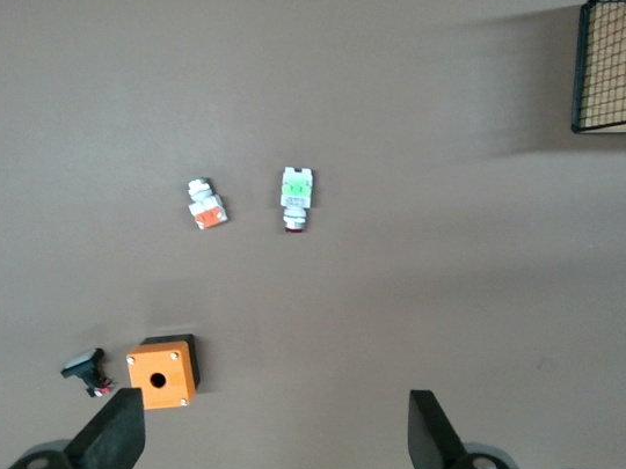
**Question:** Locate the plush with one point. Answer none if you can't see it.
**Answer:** none

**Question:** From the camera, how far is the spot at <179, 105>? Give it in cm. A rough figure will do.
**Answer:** around 59 cm

